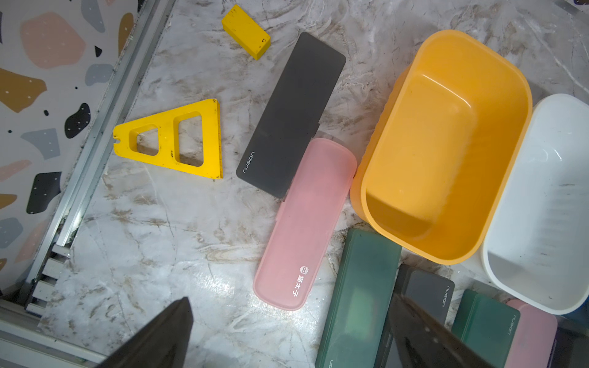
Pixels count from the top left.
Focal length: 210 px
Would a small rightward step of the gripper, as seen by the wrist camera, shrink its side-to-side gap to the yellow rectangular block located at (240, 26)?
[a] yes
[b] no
[b]
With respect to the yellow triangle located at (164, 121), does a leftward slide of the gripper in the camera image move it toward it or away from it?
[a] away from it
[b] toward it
[b]
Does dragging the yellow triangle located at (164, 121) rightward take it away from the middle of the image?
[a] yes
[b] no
[b]
